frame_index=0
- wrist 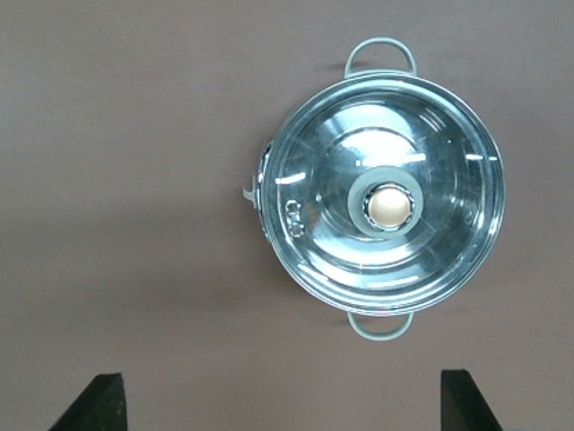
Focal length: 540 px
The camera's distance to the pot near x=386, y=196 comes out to 48 cm.
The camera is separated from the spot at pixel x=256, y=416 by 70 cm.
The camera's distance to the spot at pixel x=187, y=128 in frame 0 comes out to 65 cm.
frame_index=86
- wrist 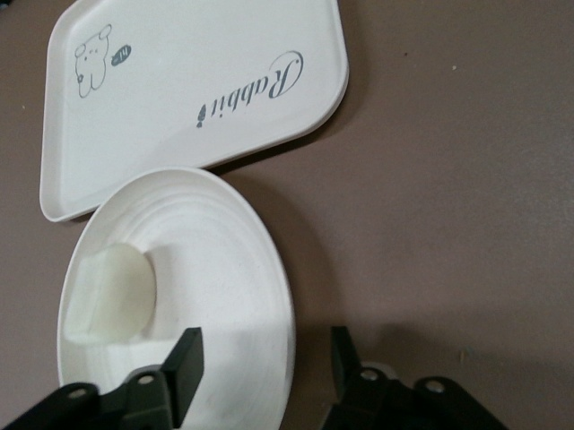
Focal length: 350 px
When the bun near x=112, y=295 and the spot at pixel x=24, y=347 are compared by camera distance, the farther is the spot at pixel x=24, y=347.
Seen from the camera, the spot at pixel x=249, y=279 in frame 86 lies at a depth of 19 cm.
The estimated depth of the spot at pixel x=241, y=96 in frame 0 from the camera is 64 cm.
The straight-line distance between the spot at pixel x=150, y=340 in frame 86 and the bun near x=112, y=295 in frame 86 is 4 cm.
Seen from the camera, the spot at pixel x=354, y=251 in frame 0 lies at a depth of 59 cm.
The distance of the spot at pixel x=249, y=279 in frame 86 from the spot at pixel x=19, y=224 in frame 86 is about 31 cm.
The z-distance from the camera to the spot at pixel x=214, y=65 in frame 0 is 63 cm.
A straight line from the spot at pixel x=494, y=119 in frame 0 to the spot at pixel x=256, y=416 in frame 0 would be 48 cm long.
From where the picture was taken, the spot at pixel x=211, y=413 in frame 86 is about 19 cm away.
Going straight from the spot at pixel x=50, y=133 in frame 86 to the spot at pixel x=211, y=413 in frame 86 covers 30 cm.
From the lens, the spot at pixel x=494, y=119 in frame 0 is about 62 cm away.
